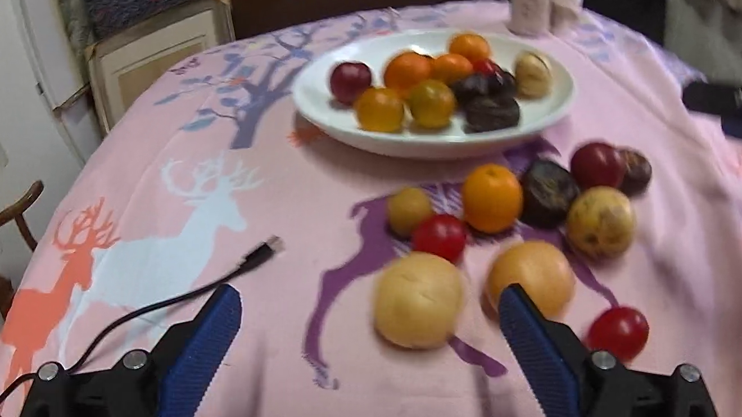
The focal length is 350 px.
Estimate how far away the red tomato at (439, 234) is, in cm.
17.5
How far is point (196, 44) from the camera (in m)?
1.02
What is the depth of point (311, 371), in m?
0.14
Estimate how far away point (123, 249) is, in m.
0.21
